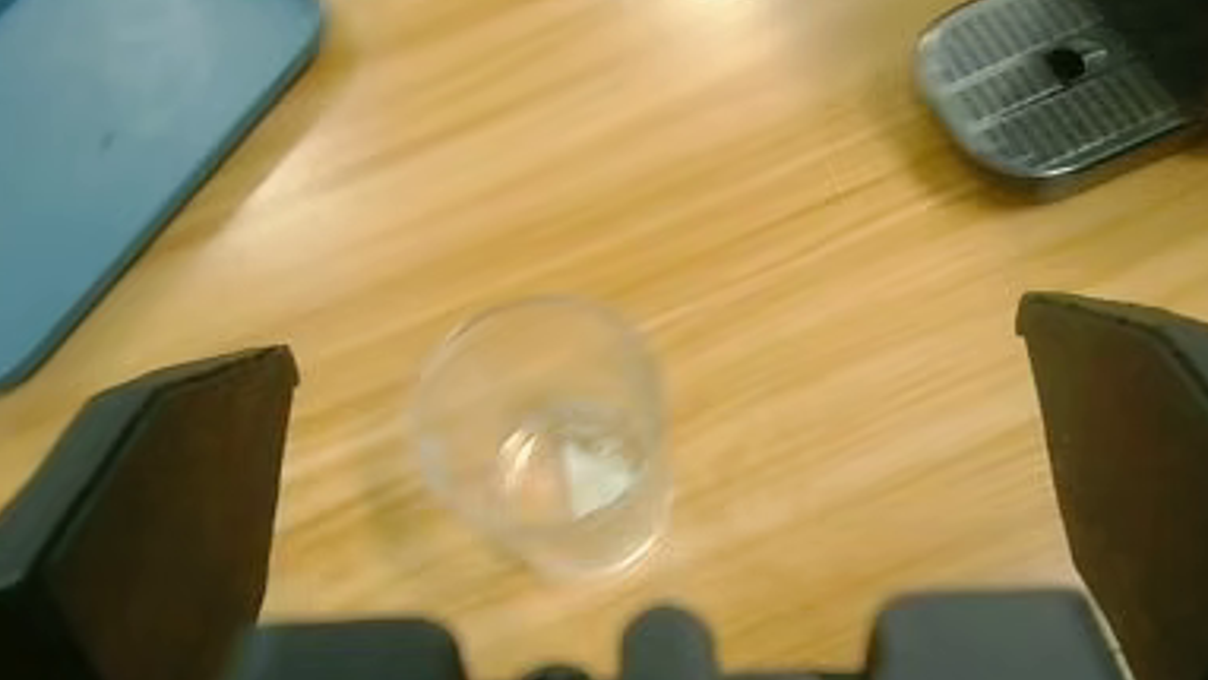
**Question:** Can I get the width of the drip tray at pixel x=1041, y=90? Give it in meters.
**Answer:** Around 0.086 m.

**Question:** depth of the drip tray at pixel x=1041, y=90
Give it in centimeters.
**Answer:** Around 34.7 cm.

